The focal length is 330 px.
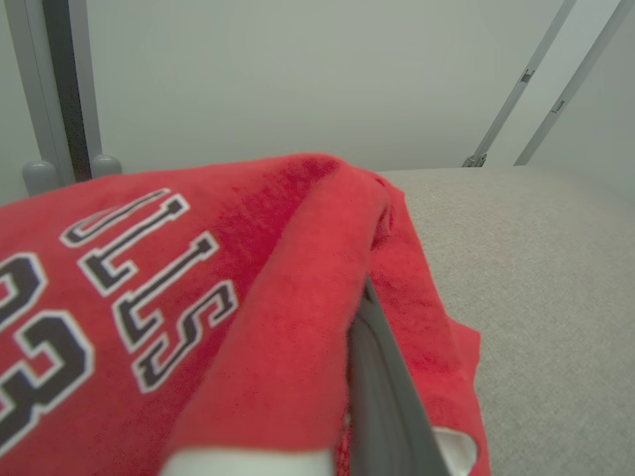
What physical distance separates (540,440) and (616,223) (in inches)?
18.63

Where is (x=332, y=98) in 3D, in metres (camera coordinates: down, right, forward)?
(-0.273, 0.029, 0.629)

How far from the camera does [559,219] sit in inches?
15.99

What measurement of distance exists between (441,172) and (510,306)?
290mm

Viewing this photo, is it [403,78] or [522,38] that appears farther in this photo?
[522,38]

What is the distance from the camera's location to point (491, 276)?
27.4 cm

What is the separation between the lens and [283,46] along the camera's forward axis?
0.513 m

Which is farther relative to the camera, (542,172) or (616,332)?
(542,172)

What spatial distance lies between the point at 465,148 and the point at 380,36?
57.4 cm

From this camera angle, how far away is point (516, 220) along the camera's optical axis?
37.0 centimetres

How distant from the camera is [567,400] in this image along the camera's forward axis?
0.192 m

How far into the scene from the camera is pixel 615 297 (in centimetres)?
29.5

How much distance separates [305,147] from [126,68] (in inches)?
13.32

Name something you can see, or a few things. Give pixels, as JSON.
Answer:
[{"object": "jersey", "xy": [81, 297]}]

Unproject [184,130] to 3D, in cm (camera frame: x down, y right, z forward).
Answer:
(-17.4, -21.5, 53.0)

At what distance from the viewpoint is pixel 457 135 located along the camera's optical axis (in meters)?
0.940

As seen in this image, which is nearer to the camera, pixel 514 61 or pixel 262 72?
pixel 262 72

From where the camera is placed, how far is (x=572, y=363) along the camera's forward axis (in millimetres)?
216
